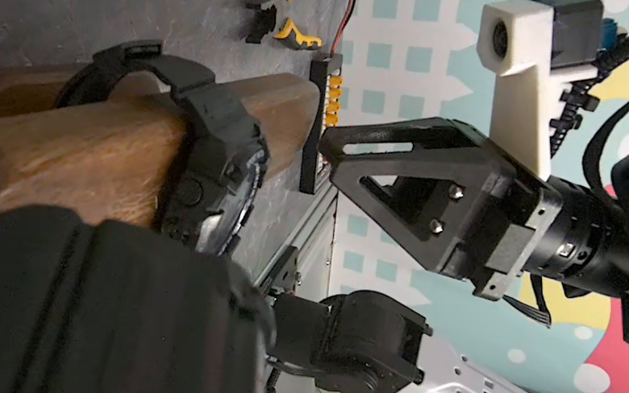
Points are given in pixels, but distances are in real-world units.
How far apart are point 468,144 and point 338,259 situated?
1.819ft

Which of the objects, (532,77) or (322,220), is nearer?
(532,77)

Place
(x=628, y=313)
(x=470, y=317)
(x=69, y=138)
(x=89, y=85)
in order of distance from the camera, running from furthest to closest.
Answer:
(x=470, y=317) > (x=628, y=313) > (x=89, y=85) > (x=69, y=138)

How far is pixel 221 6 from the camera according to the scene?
0.360 m

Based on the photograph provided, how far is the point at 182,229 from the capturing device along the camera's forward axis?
0.517 feet

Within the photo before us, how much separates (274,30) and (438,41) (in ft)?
1.186

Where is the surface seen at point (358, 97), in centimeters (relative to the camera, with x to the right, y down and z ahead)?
(5.1, -12.9, 78.3)

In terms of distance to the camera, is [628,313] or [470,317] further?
[470,317]

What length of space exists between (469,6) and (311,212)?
0.974ft

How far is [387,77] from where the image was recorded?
763 mm

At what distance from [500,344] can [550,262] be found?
537mm

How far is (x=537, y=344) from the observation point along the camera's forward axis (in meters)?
0.841

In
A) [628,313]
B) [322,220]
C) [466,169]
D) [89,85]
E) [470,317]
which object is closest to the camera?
[89,85]

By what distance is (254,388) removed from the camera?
0.254ft

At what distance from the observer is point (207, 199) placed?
0.158 meters

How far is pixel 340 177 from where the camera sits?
316mm

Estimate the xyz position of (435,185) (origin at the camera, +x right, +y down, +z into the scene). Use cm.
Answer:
(6.2, -0.6, 32.5)

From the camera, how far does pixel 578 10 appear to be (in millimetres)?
305

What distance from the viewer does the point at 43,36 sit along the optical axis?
8.04 inches

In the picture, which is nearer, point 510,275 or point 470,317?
point 510,275

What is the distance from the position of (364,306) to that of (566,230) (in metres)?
0.221

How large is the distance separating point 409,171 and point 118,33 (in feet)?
0.560

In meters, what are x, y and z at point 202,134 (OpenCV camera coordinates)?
(-0.035, -0.018, 0.161)
